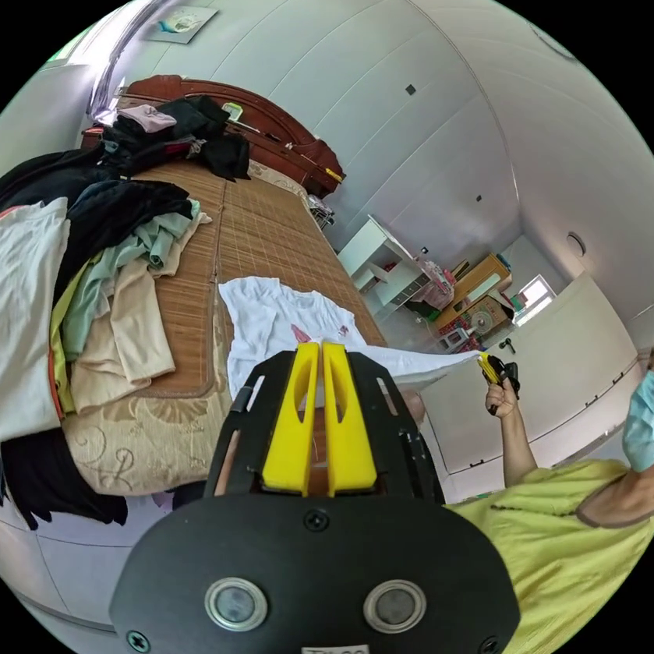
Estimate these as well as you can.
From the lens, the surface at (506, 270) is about 3.56 m away.
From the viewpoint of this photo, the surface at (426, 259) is 3.67 m away.
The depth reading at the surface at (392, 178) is 2.33 m.
